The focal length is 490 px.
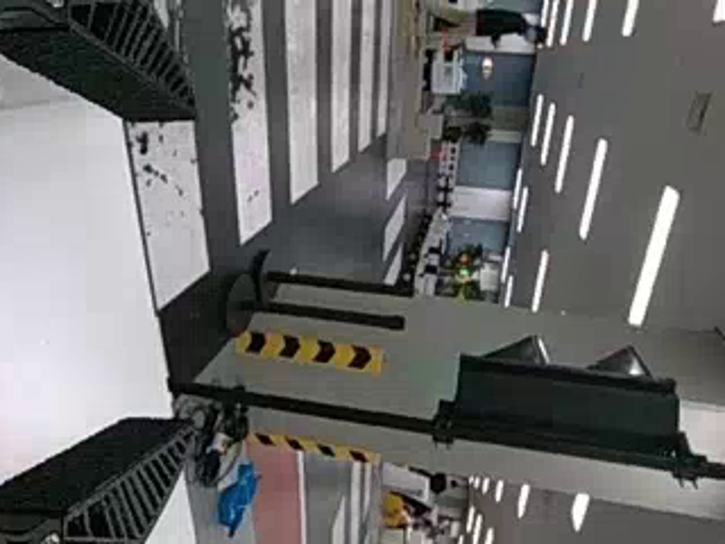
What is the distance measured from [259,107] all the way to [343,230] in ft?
6.999

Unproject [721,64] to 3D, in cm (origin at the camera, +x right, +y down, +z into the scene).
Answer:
(238.4, -137.8, 311.1)

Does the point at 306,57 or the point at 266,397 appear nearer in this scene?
the point at 266,397

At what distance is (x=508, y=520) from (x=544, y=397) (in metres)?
8.450

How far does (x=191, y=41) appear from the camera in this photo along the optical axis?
1927 mm

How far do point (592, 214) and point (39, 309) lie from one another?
626.6 cm

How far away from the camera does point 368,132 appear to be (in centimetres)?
510.0

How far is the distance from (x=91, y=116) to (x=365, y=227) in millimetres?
5154

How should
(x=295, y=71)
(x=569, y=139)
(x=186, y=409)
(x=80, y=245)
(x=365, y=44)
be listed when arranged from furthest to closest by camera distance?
(x=569, y=139), (x=365, y=44), (x=295, y=71), (x=186, y=409), (x=80, y=245)

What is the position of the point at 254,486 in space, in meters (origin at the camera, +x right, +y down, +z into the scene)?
(-0.615, 1.237, 2.861)

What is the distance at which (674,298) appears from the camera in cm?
340.7

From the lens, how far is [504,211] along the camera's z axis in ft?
44.871

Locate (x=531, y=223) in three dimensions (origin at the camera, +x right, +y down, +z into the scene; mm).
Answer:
(3641, -1050, 10396)

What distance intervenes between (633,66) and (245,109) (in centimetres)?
442.1

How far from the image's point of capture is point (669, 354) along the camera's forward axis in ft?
8.355

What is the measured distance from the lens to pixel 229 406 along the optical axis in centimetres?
257.9

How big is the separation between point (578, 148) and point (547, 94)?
13.093 feet

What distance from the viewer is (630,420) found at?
1556mm

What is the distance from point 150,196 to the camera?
5.948ft

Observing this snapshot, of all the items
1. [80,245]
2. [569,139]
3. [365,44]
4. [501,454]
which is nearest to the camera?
[80,245]

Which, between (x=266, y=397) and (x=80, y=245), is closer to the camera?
(x=80, y=245)

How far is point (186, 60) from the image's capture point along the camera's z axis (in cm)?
191.6

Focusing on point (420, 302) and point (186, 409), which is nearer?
point (186, 409)
